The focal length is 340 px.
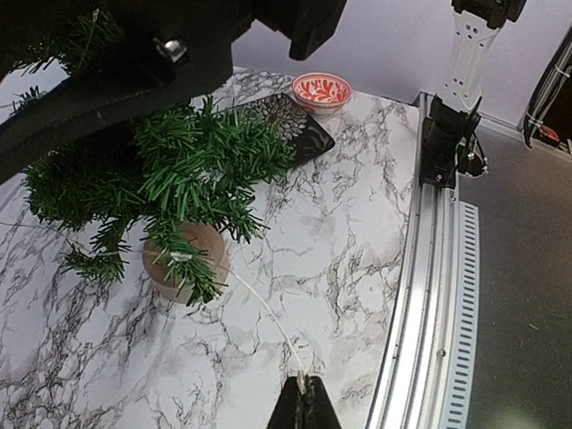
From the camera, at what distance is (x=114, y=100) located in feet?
0.23

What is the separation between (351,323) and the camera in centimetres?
40.4

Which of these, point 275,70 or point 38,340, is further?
point 275,70

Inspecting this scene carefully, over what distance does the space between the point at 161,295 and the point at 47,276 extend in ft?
0.66

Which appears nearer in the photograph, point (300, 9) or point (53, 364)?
point (300, 9)

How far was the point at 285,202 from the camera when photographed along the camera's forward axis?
1.702 ft

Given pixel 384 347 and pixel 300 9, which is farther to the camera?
pixel 384 347

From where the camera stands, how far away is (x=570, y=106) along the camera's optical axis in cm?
62.4

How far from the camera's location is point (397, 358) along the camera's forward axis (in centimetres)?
37.8

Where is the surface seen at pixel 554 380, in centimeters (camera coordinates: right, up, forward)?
(39.1, -24.5, 34.0)

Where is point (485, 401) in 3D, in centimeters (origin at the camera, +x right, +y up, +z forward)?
(25.6, -24.4, 33.5)

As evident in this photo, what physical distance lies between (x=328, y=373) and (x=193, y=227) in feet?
0.81

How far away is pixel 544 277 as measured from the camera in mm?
443

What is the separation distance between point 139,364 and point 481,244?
0.53m

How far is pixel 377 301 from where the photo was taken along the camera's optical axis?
42.3cm

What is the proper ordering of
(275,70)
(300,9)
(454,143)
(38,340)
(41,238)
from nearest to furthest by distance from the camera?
(300,9)
(38,340)
(41,238)
(454,143)
(275,70)

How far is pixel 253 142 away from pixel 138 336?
0.29 meters

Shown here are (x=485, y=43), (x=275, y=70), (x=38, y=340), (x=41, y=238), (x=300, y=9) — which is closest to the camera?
(x=300, y=9)

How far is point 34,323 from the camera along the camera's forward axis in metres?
0.38

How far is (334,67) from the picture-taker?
77.3cm

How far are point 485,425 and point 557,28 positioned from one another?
76.7cm

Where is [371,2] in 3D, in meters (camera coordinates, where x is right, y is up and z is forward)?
(0.181, 0.464, 0.617)

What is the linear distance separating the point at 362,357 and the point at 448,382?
0.12 m
